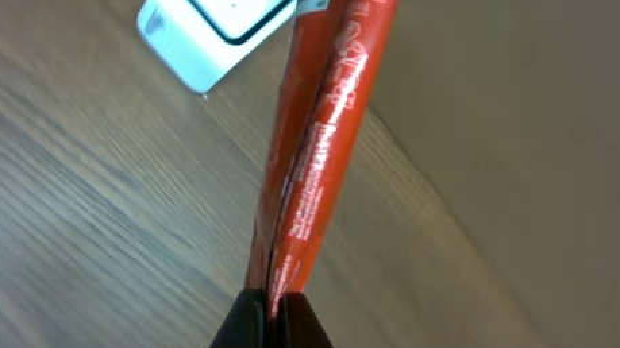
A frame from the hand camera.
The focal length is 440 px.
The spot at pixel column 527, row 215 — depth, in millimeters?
I'd estimate 474 mm.
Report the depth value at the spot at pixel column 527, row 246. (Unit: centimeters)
It's about 50.3 cm away.
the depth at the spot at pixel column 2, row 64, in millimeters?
323 mm or so.
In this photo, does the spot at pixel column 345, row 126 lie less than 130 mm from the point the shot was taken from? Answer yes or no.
yes
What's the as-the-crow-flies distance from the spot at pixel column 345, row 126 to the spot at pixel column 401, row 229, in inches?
Roughly 16.5 in in a straight line.
